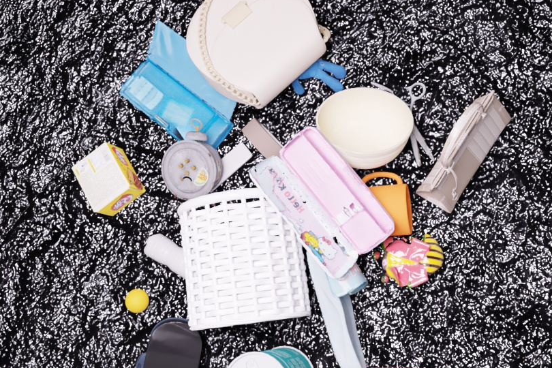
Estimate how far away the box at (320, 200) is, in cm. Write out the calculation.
Edge pixels: (282, 147), (365, 253)
Physical size ~ 19.5 cm
Size in pixels = sqrt((365 - 282)**2 + (253 - 147)**2) = 135 px
Focal length ~ 630 px
Distance from the camera = focal length * physical size / size in pixels = 630 * 19.5 / 135 = 91.0 cm
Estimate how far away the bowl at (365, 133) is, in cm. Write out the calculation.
Edge pixels: (316, 125), (414, 125)
Physical size ~ 15.7 cm
Size in pixels = 414 - 316 = 98 px
Distance from the camera = focal length * physical size / size in pixels = 630 * 15.7 / 98 = 100.9 cm
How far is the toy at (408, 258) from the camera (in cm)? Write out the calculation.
Edge pixels: (382, 259), (443, 259)
Physical size ~ 9.4 cm
Size in pixels = 443 - 382 = 61 px
Distance from the camera = focal length * physical size / size in pixels = 630 * 9.4 / 61 = 97.1 cm
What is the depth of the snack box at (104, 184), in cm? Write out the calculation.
Edge pixels: (92, 151), (124, 208)
Physical size ~ 11.9 cm
Size in pixels = sqrt((124 - 92)**2 + (208 - 151)**2) = 65 px
Distance from the camera = focal length * physical size / size in pixels = 630 * 11.9 / 65 = 115.3 cm
